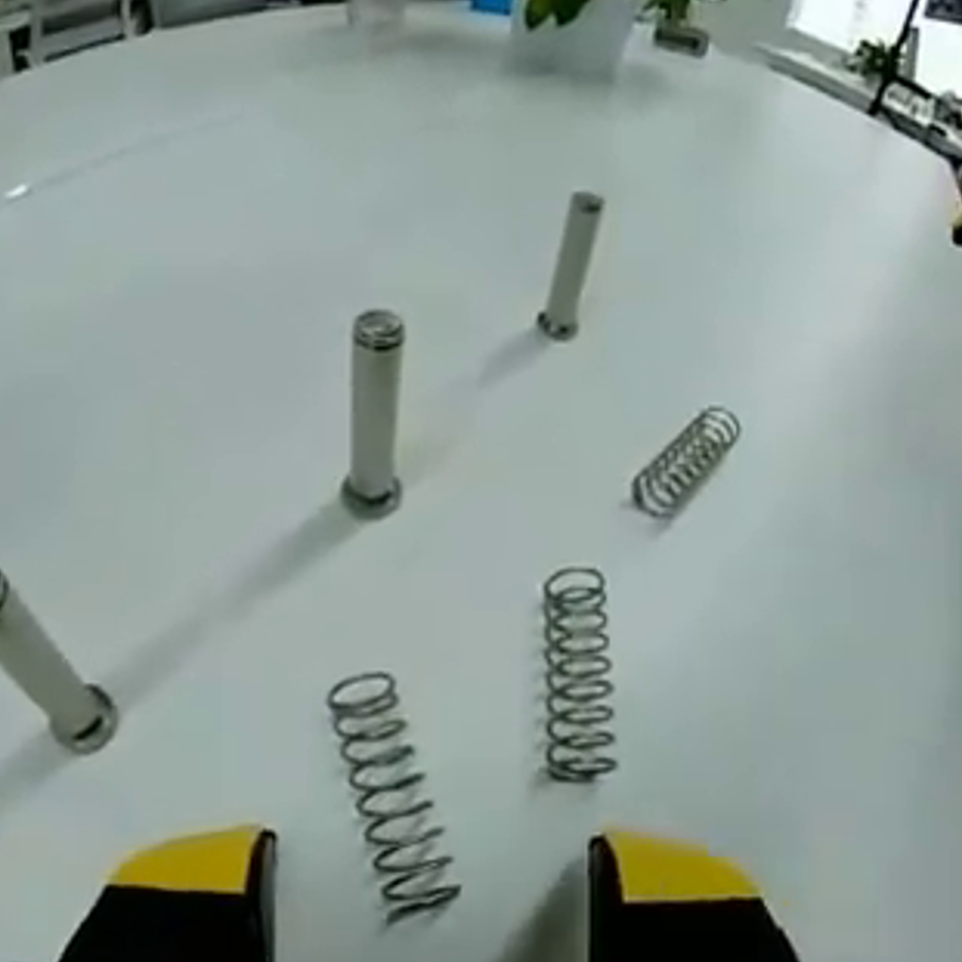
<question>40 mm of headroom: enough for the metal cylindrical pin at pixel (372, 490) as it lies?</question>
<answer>No</answer>
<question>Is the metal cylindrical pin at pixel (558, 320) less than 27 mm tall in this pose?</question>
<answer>No</answer>
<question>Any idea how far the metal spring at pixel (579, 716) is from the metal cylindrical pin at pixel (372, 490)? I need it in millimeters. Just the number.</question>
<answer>79</answer>
